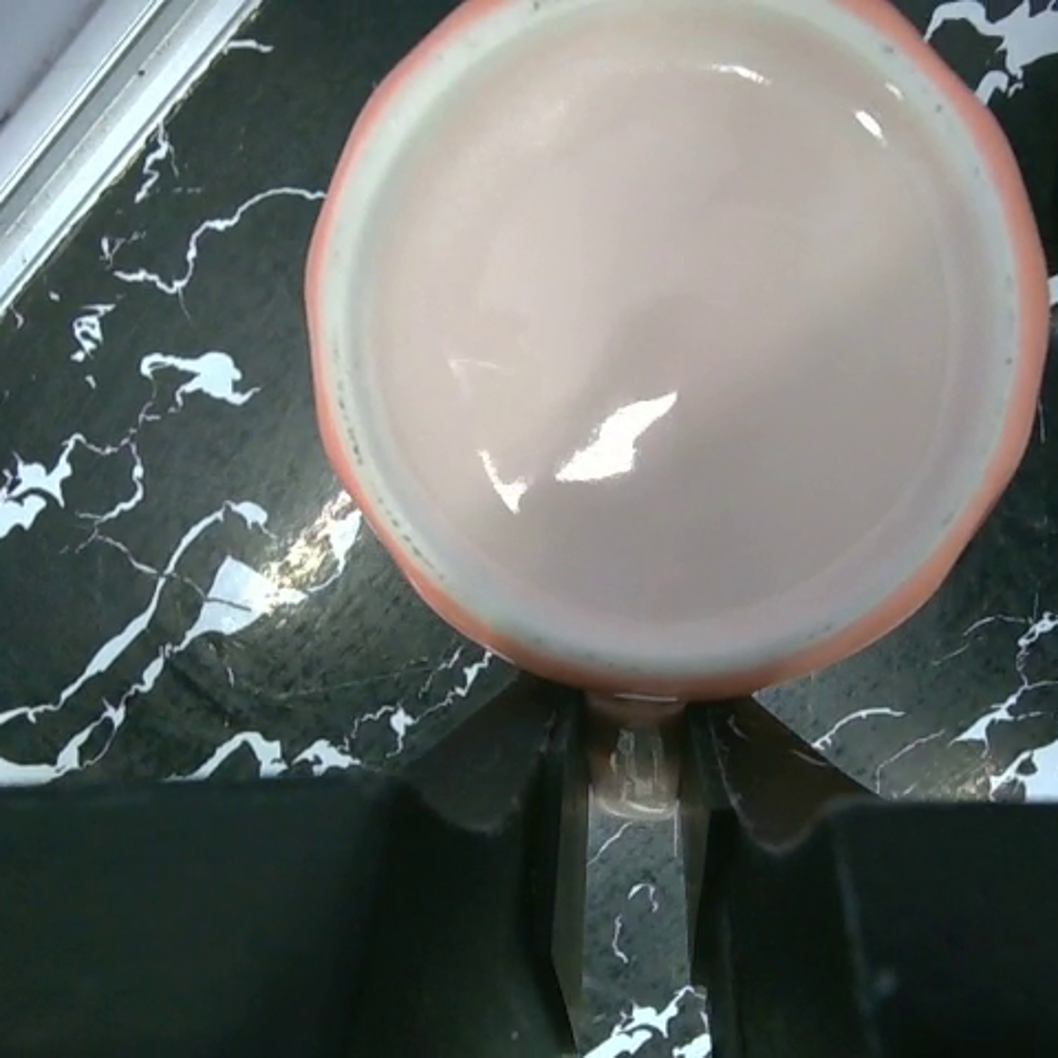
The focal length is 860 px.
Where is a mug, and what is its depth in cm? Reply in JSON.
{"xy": [677, 276], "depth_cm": 8.6}
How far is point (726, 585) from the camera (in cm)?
9.1
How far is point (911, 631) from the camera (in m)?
0.193
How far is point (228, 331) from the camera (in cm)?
17.7
